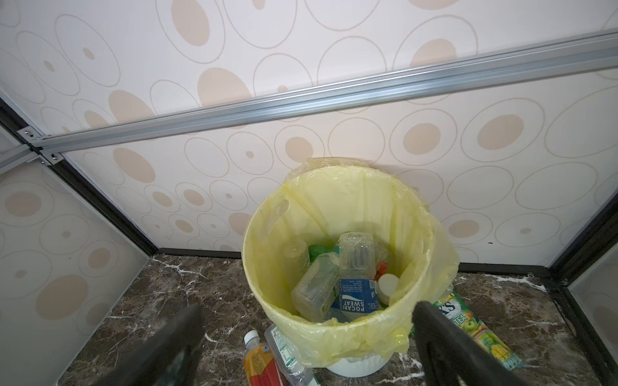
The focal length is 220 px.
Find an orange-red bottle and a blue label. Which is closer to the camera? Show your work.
Orange-red bottle: at (260, 370), depth ≈ 40.6 cm
Blue label: at (359, 299), depth ≈ 33.5 cm
Compare the depths: 33.5 < 40.6
Answer: blue label
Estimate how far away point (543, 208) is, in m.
0.409
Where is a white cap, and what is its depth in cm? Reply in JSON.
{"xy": [252, 334], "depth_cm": 47.0}
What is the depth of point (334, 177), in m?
0.411
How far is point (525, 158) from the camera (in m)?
0.357
